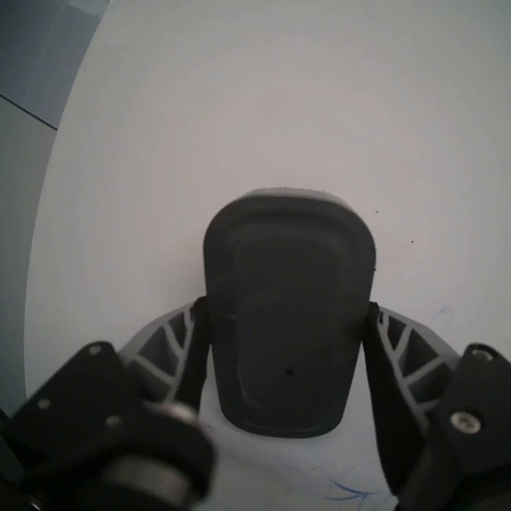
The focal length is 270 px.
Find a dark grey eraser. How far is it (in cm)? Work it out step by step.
Pixel: (289, 316)
Opposite edges: (208, 309), (364, 318)
Apparent span = √((364 − 208)² + (318 − 309)²) = 156 px
True span ≈ 5.8 cm
Depth = focal length × true span / apparent span = 270 × 5.8 / 156 = 10.0 cm
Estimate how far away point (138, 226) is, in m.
0.14
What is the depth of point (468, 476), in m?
0.04
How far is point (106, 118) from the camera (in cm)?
13.3
